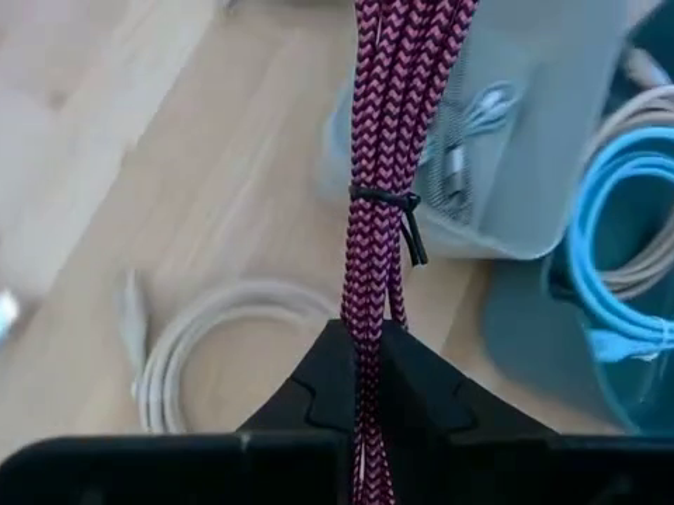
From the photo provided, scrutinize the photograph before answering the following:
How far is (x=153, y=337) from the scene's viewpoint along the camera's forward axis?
0.26 meters

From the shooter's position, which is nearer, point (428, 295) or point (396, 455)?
point (396, 455)

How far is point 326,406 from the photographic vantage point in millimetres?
65

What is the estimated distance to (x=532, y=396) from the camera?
0.32 m

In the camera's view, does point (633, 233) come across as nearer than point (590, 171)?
No

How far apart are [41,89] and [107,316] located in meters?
0.14

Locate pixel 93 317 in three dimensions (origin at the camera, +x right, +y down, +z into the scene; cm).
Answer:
(-14.1, 3.8, 25.5)

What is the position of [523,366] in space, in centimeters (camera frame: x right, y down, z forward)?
(12.0, 7.4, 29.8)

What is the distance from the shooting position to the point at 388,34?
88 millimetres

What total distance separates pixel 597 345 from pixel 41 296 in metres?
0.33

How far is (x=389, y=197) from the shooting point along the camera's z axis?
0.308 feet

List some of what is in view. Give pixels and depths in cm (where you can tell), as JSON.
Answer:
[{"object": "black twist tie", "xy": [409, 204]}, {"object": "grey tray", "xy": [525, 126], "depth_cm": 33.4}]

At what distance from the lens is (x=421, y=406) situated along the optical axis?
0.07 meters

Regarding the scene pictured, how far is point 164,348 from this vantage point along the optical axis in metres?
0.25

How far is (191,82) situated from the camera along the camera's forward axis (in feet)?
0.94

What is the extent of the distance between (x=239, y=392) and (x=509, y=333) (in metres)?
0.17

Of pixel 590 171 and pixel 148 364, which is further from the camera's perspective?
pixel 590 171

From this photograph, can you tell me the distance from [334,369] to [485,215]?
0.27 metres
